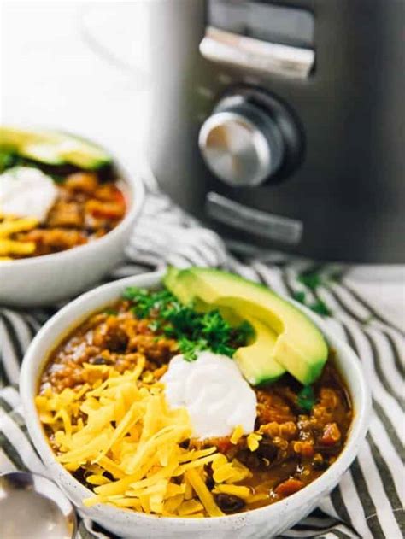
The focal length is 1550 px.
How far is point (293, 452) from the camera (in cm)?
62.6
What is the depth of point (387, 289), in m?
0.792
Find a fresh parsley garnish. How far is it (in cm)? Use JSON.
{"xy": [187, 323], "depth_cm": 67.2}
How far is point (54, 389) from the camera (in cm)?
65.5
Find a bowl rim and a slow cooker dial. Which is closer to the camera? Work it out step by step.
Bowl rim: at (191, 524), depth ≈ 58.9 cm
Slow cooker dial: at (241, 143), depth ≈ 73.3 cm
Depths: 58.9 < 73.3
Closer to the camera: bowl rim
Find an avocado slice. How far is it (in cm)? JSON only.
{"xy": [262, 308], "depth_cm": 67.4}
